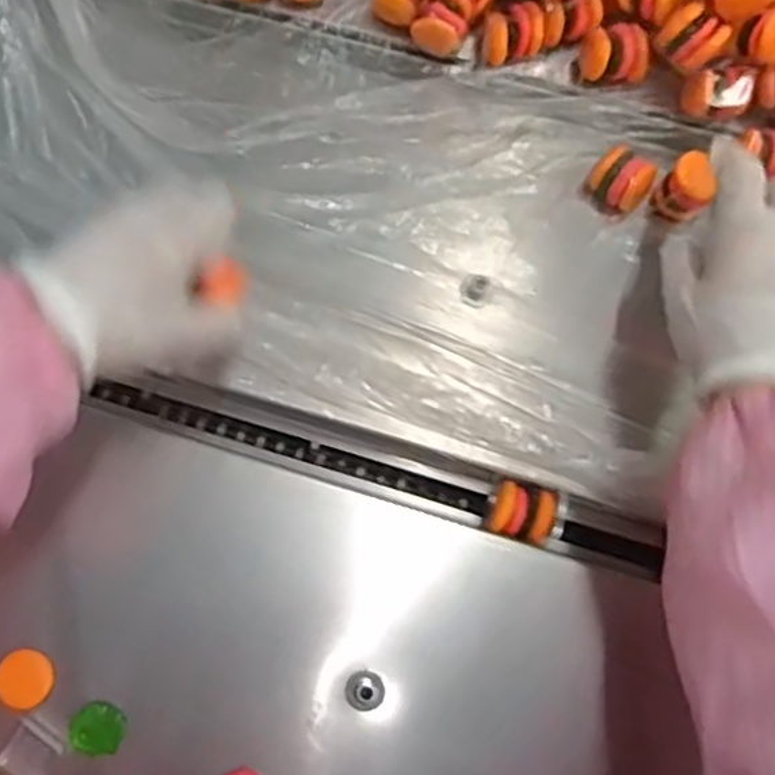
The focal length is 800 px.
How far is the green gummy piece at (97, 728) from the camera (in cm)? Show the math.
Edge pixels: (67, 728), (126, 728)
Actual size ≈ 3.0 cm
Size in pixels = 126 - 67 = 59 px
Depth = focal length · actual size / size in pixels = 800 · 3.0 / 59 = 40.7 cm
